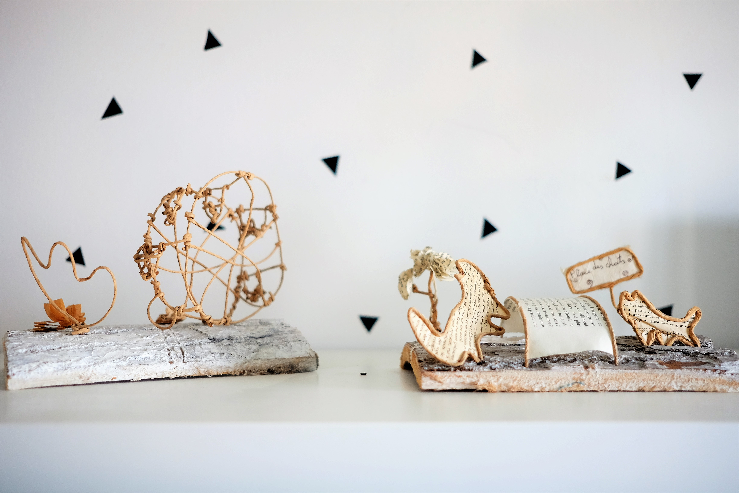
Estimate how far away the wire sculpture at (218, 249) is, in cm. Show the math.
Edges: (223, 172), (222, 324)
Physical size ≈ 14.2 cm
Size in the image = √((223 - 222)² + (324 - 172)²) = 152 px
Focal length ≈ 720 px
Distance = focal length × physical size / size in the image = 720 × 14.2 / 152 = 67.3 cm
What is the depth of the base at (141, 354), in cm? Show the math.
Edges: (5, 360), (308, 345)
Physical size ≈ 27.9 cm
Size in the image = √((308 - 5)² + (360 - 345)²) = 303 px
Distance = focal length × physical size / size in the image = 720 × 27.9 / 303 = 66.3 cm
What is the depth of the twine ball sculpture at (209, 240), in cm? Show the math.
Edges: (225, 171), (225, 324)
Physical size ≈ 14.2 cm
Size in the image = 324 - 171 = 153 px
Distance = focal length × physical size / size in the image = 720 × 14.2 / 153 = 66.8 cm
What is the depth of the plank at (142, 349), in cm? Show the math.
Edges: (5, 360), (310, 345)
Physical size ≈ 28.0 cm
Size in the image = √((310 - 5)² + (360 - 345)²) = 305 px
Distance = focal length × physical size / size in the image = 720 × 28.0 / 305 = 66.1 cm
